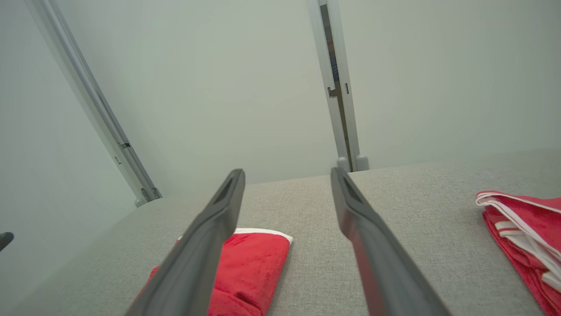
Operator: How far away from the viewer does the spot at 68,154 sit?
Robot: Estimated at 78.3 centimeters.
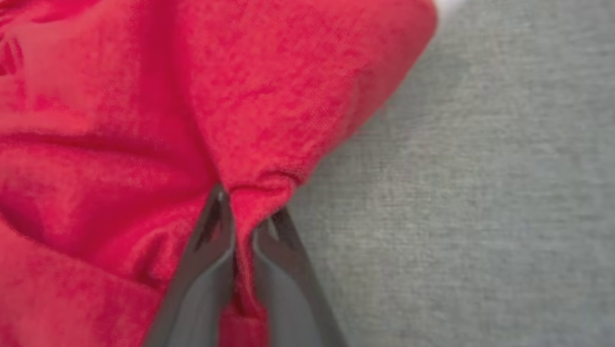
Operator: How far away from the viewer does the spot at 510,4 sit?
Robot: Estimated at 12.6 centimeters.
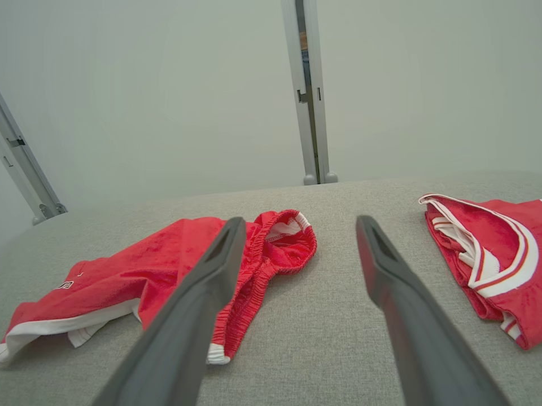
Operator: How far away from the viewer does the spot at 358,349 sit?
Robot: Estimated at 22.9 centimeters.
